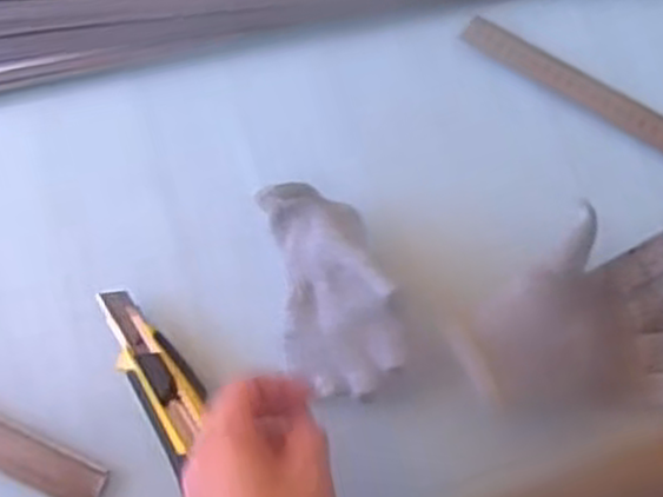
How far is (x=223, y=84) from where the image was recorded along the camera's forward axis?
0.676 m

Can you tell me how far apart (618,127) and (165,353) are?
0.350 meters

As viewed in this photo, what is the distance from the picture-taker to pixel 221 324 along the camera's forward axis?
0.608 meters

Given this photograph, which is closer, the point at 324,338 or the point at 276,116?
the point at 324,338

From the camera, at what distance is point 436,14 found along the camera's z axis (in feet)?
2.196

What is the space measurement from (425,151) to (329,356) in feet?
0.553

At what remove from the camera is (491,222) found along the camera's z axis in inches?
23.87

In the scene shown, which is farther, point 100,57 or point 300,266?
point 100,57

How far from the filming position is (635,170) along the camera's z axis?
0.596 metres

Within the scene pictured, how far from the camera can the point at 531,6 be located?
26.18 inches

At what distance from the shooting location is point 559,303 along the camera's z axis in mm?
540

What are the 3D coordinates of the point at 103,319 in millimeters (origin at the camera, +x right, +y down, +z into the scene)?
(-151, 45, 614)

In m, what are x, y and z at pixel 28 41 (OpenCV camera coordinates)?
(-0.245, -0.169, 0.724)

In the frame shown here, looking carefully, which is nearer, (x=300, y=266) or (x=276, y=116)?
(x=300, y=266)

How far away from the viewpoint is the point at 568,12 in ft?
2.182

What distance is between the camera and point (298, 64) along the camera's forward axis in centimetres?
67.6

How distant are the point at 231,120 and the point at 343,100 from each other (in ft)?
0.278

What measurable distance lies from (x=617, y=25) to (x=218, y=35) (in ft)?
1.040

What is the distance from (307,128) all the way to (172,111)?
104mm

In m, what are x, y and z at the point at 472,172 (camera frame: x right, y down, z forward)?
(0.101, -0.055, 0.624)

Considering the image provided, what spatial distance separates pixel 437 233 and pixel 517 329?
0.099 metres
